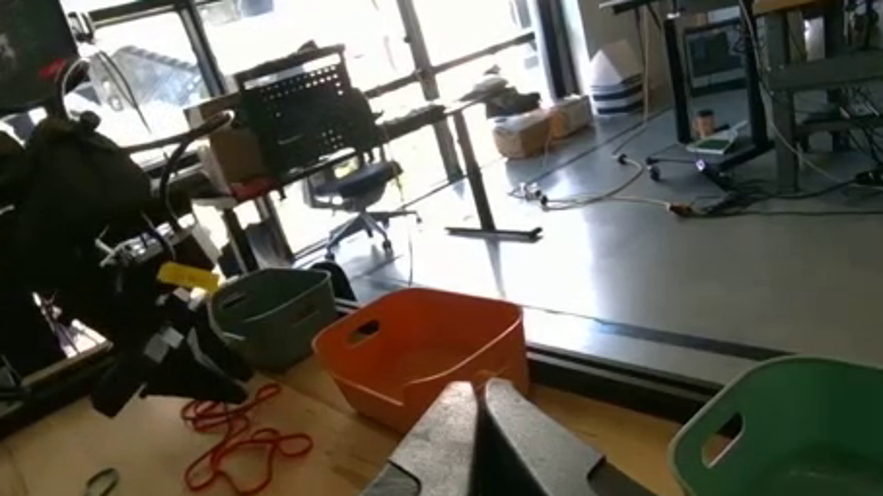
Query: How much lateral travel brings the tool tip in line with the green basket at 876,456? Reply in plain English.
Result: The horizontal offset in the image from the tool tip to the green basket at 876,456 is 18.7 cm to the right.
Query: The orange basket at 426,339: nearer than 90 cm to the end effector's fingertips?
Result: Yes.
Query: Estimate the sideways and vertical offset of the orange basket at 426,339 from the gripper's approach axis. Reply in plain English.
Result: The sideways and vertical offset from the gripper's axis to the orange basket at 426,339 is 1.0 cm to the left and 15.5 cm down.
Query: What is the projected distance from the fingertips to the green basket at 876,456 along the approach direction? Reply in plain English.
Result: The approach-axis offset between the TCP and the green basket at 876,456 is 13.6 cm.
